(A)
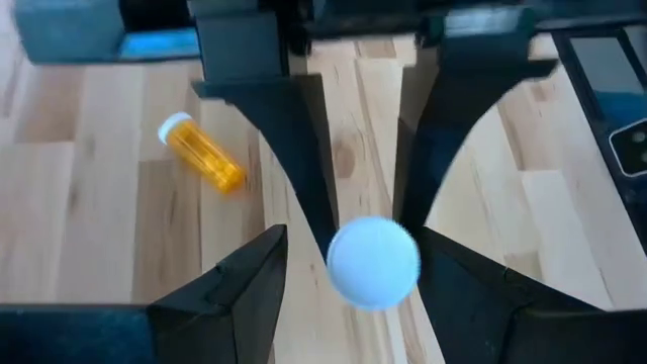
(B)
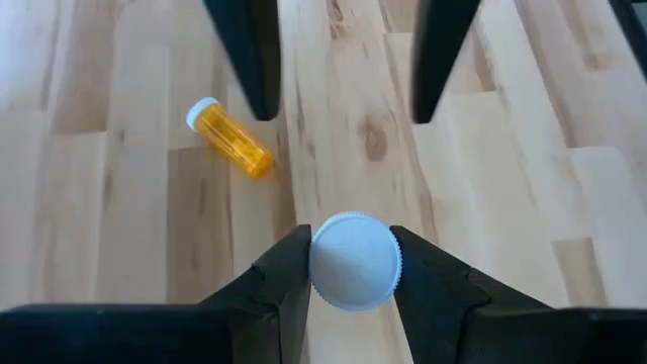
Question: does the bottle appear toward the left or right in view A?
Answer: left

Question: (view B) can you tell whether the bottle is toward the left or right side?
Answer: left

